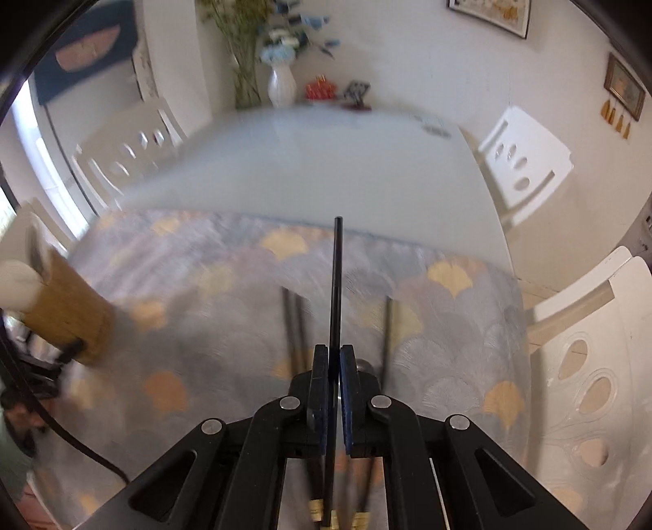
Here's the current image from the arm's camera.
Prompt: What's the depth of the surface at column 282, row 428 in this frame?
Response: The camera is 2.6 in from the surface at column 282, row 428.

Prompt: How far is the surface at column 392, row 388 from the surface at column 200, row 179?
Response: Estimated: 18.0 in.

Prompt: The surface at column 392, row 388 is how far from the camera?
Response: 7.8 in from the camera.

